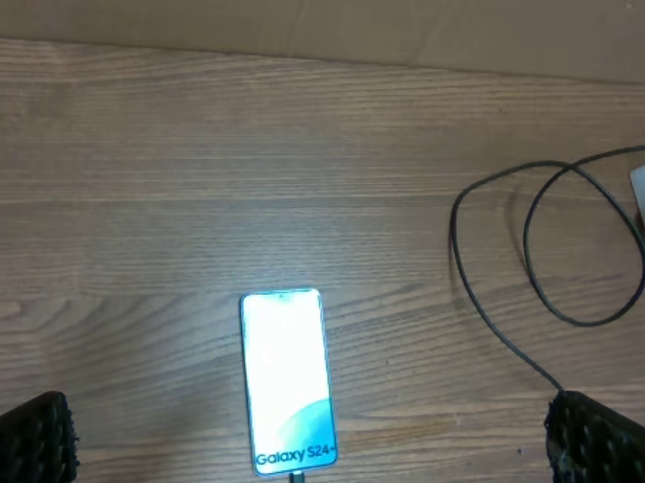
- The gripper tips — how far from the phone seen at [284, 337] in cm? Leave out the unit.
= 32.8
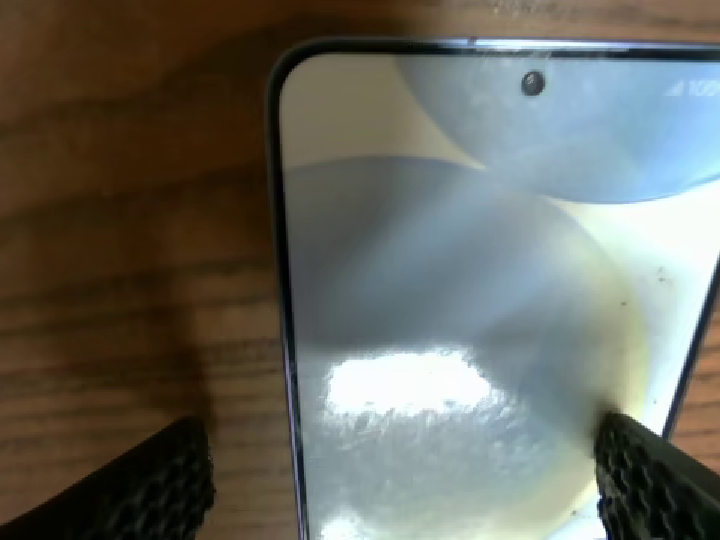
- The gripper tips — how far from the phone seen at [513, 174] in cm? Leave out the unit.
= 5.6
